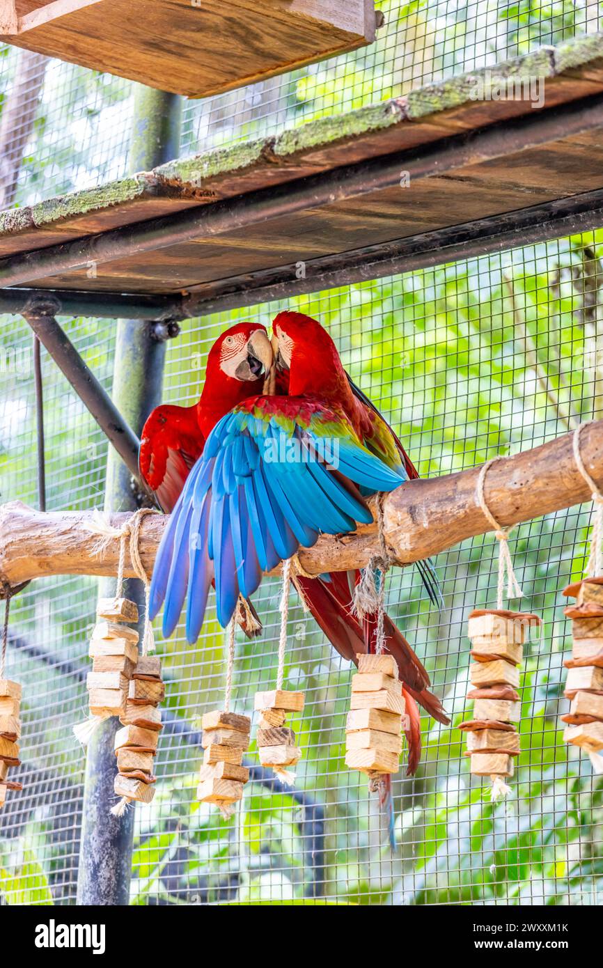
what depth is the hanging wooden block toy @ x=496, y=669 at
2210 millimetres

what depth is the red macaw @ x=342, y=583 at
2774 millimetres

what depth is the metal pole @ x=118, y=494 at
3271 millimetres

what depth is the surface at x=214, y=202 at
2389 millimetres

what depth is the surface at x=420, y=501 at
2395 millimetres

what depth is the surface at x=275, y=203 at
2319 millimetres

